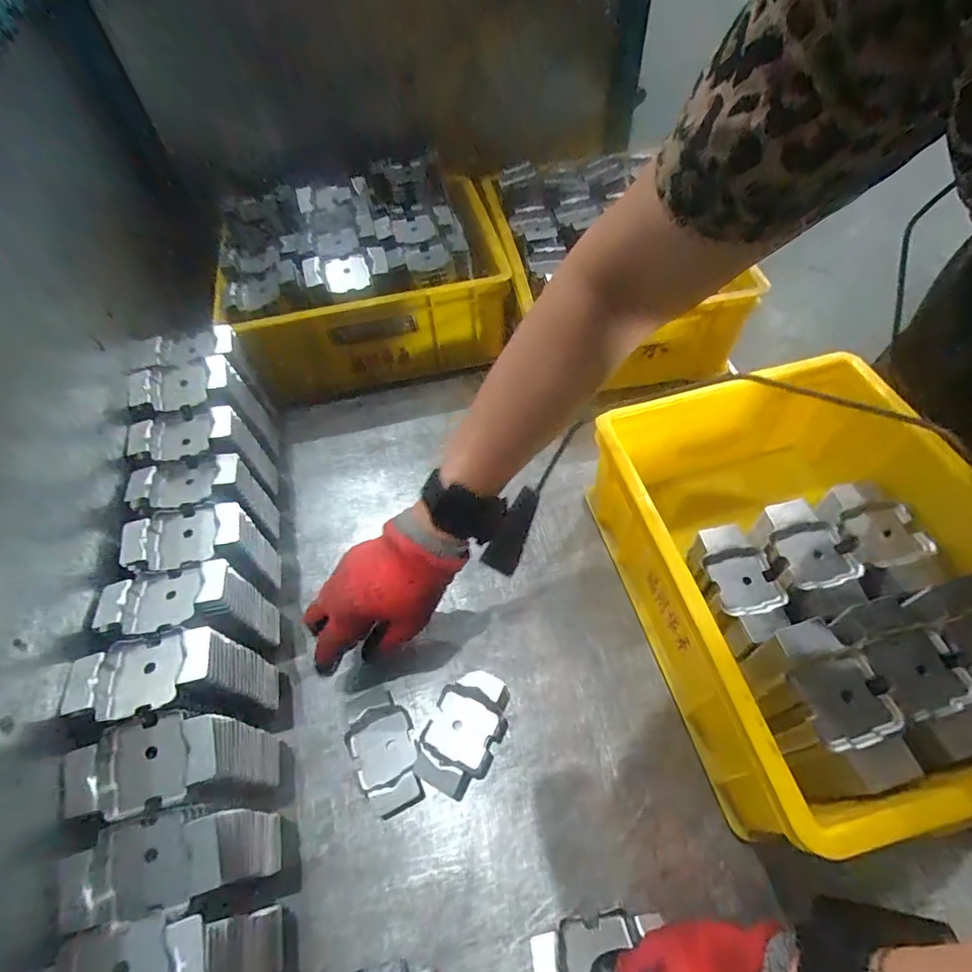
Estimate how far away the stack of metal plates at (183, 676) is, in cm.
38.6
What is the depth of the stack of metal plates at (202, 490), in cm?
50.1
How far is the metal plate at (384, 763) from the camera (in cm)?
42.4
